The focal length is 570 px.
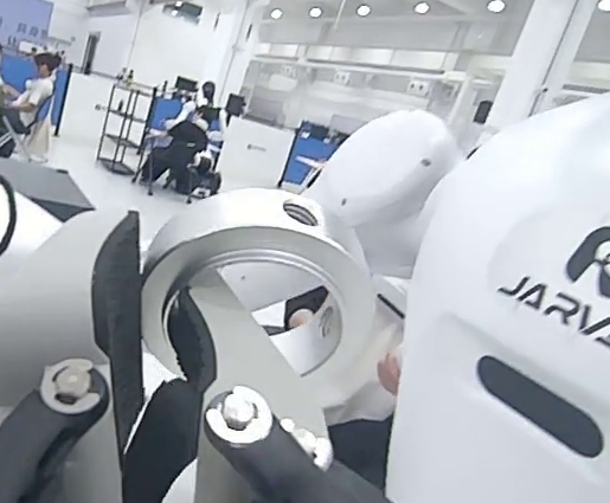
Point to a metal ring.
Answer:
(299, 226)

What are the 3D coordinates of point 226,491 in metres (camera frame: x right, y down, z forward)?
(-0.012, 0.037, 0.086)

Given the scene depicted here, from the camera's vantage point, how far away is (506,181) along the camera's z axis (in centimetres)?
35.3

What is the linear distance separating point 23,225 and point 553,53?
637.2 centimetres

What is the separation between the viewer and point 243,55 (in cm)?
719.8

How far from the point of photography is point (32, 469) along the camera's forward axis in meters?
0.070

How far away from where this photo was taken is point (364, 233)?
515 millimetres

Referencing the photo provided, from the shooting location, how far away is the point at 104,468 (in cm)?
8.4

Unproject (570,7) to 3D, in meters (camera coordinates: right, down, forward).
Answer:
(2.427, -2.271, 5.963)

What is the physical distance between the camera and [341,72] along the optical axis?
7626mm

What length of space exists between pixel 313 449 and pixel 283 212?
0.173ft

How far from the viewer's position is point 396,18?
306.90 inches

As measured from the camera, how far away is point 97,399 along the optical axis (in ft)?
0.264

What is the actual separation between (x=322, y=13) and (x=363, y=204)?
787.2cm

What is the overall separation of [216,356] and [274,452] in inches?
0.95
